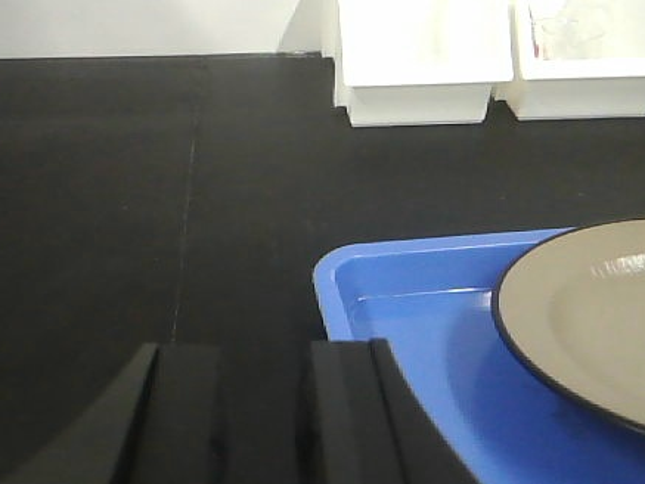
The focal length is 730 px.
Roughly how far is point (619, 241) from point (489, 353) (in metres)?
0.109

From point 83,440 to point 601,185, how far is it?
1.927ft

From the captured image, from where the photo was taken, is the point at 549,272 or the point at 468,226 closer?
the point at 549,272

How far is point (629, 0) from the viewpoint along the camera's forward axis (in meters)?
0.730

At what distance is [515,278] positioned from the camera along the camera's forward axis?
44.0 cm

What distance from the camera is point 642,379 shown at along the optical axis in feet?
1.290

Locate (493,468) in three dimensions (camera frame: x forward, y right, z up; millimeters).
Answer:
(385, 86, -114)

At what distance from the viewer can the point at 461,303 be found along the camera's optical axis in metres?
0.487

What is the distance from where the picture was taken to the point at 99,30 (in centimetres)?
80.4

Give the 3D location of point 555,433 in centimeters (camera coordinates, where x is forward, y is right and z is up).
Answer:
(40.4, 12.3, -10.1)

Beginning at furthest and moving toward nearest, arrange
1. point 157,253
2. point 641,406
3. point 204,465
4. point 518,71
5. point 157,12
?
point 157,12
point 518,71
point 157,253
point 641,406
point 204,465

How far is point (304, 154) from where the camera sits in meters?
0.647

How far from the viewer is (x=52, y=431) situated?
390 millimetres

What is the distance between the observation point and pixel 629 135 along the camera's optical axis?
68.1 cm

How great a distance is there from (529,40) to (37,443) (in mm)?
522

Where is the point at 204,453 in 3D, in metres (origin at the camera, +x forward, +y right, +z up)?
(0.090, -0.015, -0.026)

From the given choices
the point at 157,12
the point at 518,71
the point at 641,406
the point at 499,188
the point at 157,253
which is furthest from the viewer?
the point at 157,12

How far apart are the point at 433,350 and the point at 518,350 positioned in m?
0.073

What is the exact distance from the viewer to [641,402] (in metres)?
0.369

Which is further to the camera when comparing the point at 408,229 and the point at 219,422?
the point at 408,229

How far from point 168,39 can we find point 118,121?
0.175 m

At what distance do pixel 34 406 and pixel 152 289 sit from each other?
0.378 ft

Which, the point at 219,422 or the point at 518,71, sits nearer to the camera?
the point at 219,422
